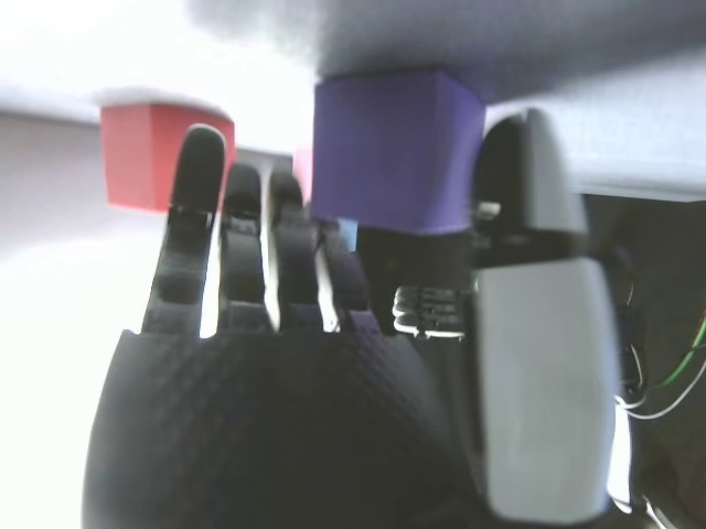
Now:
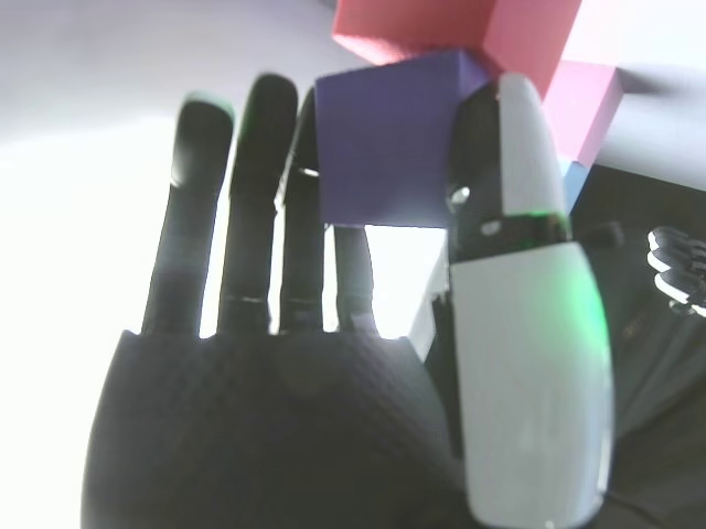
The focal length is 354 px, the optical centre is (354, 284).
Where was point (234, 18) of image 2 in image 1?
[88, 172]
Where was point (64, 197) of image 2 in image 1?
out of view
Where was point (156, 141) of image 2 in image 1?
[53, 258]
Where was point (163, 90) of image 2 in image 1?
[51, 227]
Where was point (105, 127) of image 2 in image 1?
[17, 258]
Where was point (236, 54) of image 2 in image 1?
[95, 193]
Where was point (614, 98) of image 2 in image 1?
hidden
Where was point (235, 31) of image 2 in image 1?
[91, 180]
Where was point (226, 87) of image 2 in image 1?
[93, 214]
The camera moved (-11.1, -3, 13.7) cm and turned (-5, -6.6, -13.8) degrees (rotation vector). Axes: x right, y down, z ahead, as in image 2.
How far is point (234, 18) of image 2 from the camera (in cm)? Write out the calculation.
Same point in image 1: (88, 172)
Lens distortion: too large to triangulate
Depth by eye ≈ 20.6 cm
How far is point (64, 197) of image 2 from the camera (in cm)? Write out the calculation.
Same point in image 1: out of view, so can't triangulate
Depth by eye ≈ 19.2 cm
